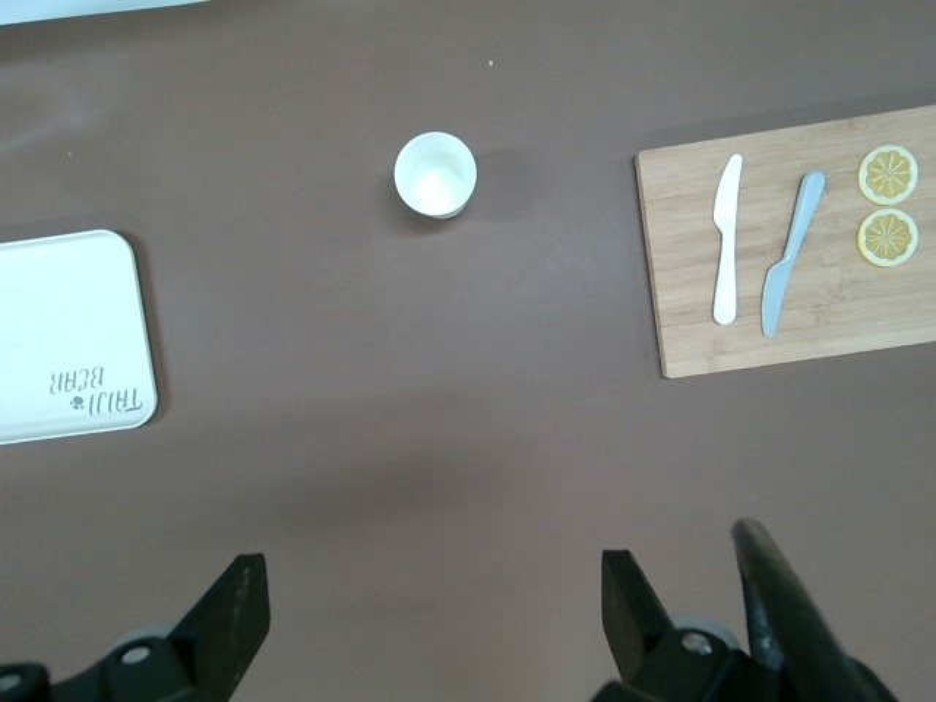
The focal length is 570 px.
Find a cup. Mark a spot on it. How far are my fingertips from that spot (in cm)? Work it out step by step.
Where the fingertips would meet: pixel (434, 559), depth ≈ 16.4 cm
Cup: pixel (433, 171), depth ≈ 57.1 cm
Forward = object depth - fingertip depth = 57.1 - 16.4 = 40.7 cm
Right of the fingertips ≈ -2.8 cm
Down from the fingertips ≈ -24.3 cm
Distance = √(forward² + right² + down²) = √(40.7² + (-2.8)² + (-24.3)²) = 47.5 cm
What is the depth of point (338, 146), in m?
0.605
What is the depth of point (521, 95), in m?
0.594
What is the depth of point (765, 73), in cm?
58.2
